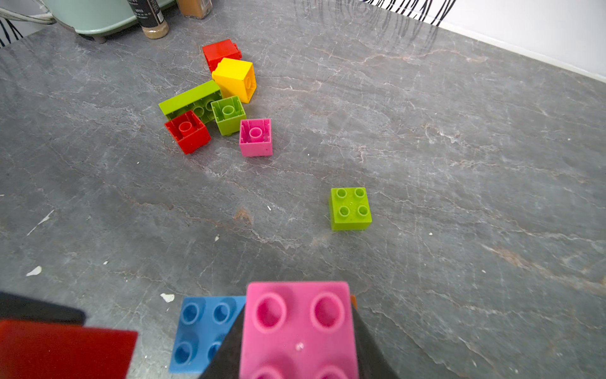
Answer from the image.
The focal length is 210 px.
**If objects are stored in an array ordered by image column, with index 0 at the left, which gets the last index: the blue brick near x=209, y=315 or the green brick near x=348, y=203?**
the green brick

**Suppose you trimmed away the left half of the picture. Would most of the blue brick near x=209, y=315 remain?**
no

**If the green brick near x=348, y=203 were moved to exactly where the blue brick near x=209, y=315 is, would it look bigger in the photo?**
yes

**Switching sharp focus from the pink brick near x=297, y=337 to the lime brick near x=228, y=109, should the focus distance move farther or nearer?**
farther

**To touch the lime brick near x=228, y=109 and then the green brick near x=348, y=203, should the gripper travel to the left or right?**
right

